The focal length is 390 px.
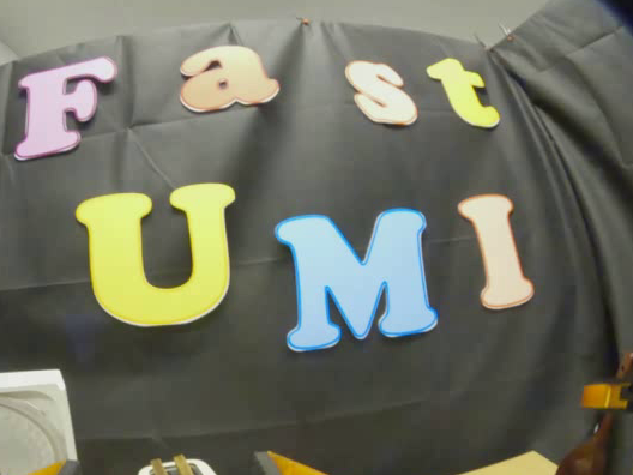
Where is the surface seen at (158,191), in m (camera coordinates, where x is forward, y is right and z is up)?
(0.825, -0.355, 0.128)

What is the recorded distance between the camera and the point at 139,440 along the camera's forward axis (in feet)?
2.22

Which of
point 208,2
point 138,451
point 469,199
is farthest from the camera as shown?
point 208,2

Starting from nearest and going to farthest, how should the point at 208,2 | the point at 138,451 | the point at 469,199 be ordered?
1. the point at 138,451
2. the point at 469,199
3. the point at 208,2

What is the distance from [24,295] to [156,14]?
2340mm

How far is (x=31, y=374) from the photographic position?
1.139 feet

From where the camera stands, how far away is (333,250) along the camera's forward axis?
869mm

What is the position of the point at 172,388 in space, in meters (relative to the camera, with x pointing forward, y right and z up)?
(0.723, -0.295, -0.371)

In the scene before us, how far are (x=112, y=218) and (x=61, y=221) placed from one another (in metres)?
0.13

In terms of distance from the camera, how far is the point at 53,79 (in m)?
0.84

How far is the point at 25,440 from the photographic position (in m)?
0.32

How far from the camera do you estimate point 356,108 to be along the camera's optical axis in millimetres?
981

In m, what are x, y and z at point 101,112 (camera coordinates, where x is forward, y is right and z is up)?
(0.849, -0.524, 0.400)

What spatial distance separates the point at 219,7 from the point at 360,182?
6.745 feet

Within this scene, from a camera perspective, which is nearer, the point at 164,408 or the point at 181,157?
the point at 164,408

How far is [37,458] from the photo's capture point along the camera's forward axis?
332mm

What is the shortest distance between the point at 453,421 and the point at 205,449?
0.62 metres

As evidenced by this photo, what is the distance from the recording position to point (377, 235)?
0.90 m

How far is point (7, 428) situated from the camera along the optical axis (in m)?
0.31

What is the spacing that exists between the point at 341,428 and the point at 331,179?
647 millimetres

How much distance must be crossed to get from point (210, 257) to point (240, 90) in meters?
0.51

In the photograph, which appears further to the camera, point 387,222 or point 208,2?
point 208,2

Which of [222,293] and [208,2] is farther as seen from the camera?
[208,2]
